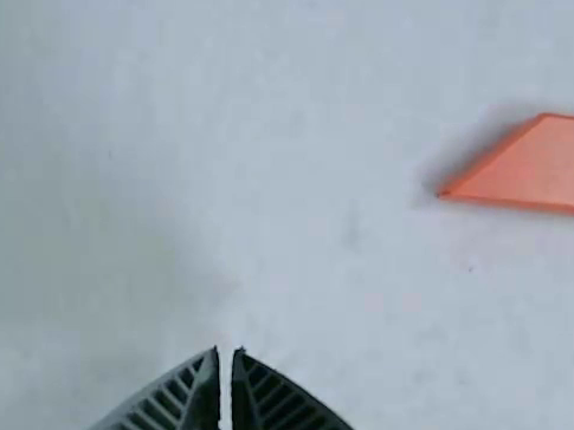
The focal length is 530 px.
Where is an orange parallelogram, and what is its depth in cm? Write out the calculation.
Position in the image: (562, 164)
Endpoints: (532, 208), (543, 114)
Span in pixels = sqrt((543 - 532)**2 + (208 - 114)**2) = 95 px
Real span ~ 2.4 cm
Depth = focal length * real span / span in pixels = 530 * 2.4 / 95 = 13.4 cm
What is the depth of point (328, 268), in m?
0.144
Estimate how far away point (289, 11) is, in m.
0.142
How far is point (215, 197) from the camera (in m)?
0.142
